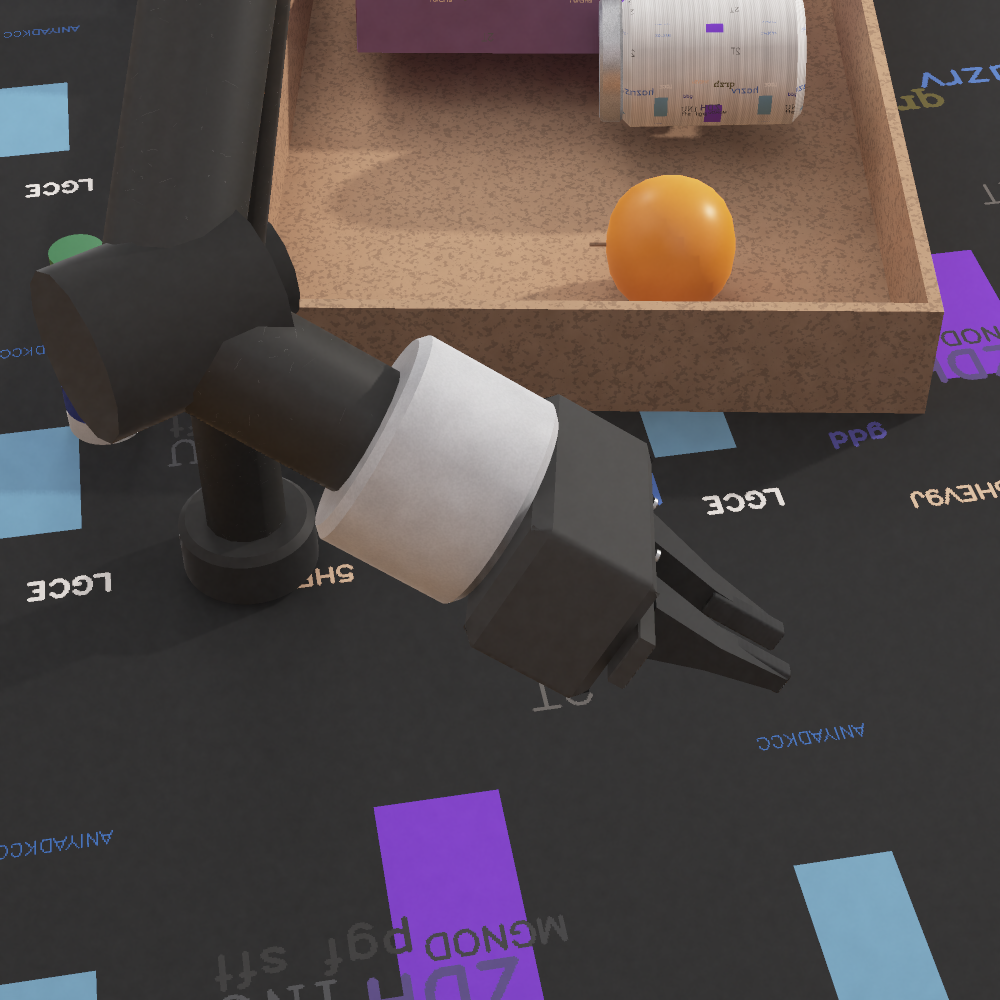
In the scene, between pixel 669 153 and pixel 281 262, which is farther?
pixel 669 153

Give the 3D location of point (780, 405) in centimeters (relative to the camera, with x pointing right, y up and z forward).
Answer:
(16.2, 5.5, 114.3)

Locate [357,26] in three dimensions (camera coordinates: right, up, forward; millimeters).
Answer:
(-96, 318, 1331)

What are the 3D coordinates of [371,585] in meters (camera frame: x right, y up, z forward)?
(-0.068, -0.045, 1.050)

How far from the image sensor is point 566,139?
134.3 centimetres

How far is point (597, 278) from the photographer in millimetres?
1233

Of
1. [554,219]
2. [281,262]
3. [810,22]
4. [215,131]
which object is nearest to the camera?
[215,131]

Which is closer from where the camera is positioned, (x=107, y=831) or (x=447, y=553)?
(x=447, y=553)

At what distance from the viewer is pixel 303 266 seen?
1.243 metres

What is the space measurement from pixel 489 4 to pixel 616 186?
151mm

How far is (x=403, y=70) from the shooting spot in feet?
4.612

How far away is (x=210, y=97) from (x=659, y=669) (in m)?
0.497

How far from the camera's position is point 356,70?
1.406 meters

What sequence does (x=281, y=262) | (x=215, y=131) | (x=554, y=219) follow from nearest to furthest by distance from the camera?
(x=215, y=131) < (x=281, y=262) < (x=554, y=219)

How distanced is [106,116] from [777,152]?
462mm

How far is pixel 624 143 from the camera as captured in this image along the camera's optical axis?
52.71 inches

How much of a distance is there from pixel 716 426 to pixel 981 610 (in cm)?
19.2

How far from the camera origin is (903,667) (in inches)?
39.63

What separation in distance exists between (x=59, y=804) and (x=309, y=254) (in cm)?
43.8

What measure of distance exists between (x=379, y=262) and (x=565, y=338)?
0.608 ft

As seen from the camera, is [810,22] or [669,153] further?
[810,22]

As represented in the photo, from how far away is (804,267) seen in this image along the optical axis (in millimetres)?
1240

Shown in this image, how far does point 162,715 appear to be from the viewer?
98.6cm
